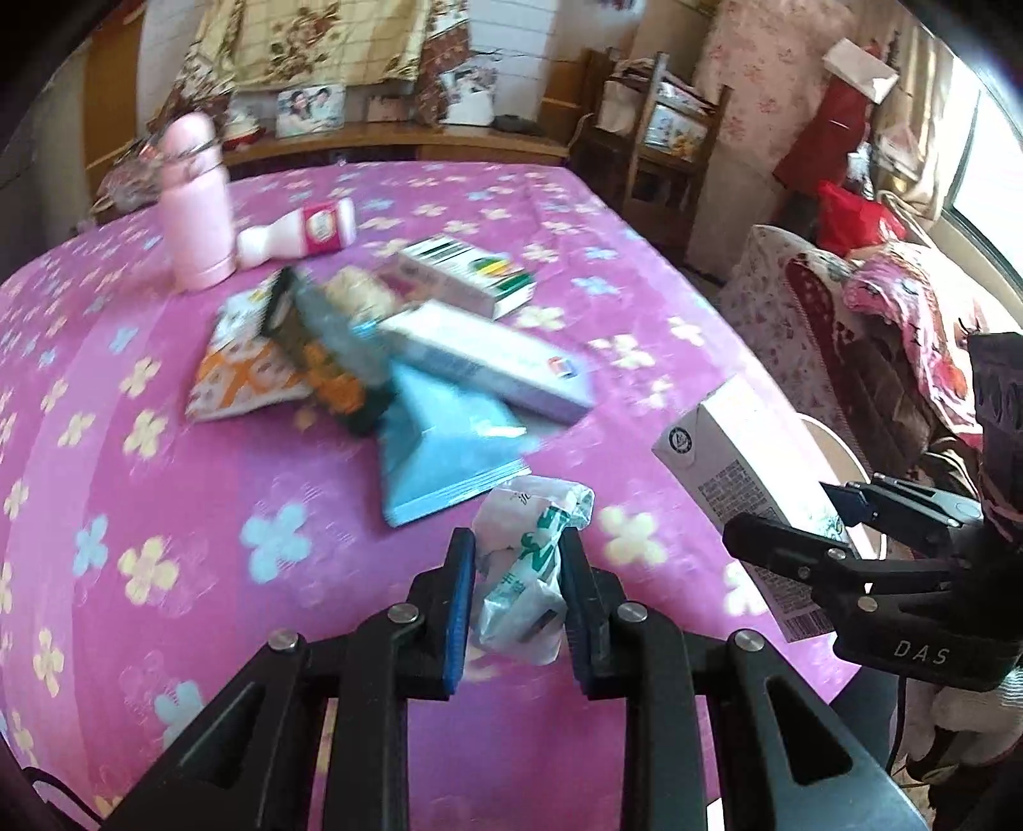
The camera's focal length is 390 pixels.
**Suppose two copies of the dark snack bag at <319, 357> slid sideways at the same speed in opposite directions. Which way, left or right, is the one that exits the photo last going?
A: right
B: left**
A

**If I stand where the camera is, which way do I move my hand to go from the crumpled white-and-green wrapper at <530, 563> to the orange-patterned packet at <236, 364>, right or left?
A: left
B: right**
A

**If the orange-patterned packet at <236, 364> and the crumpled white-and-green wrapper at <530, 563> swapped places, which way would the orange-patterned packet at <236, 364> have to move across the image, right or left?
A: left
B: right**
B

